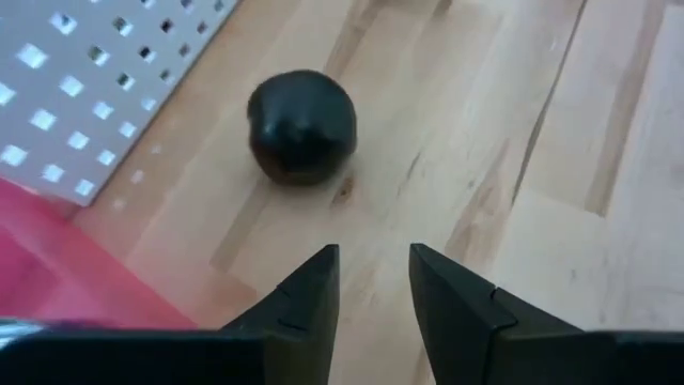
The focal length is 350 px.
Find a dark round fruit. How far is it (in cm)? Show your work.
Position in the image: (300, 107)
Endpoints: (250, 130), (355, 125)
Apparent size = √((355 - 250)² + (130 - 125)²) = 105 px
Real size ≈ 5.3 cm
Distance = focal length · real size / apparent size = 350 · 5.3 / 105 = 17.7 cm
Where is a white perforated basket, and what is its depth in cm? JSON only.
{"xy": [98, 55], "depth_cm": 16.9}
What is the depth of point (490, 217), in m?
0.18
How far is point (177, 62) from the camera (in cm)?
21.5
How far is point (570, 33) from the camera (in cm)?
21.4
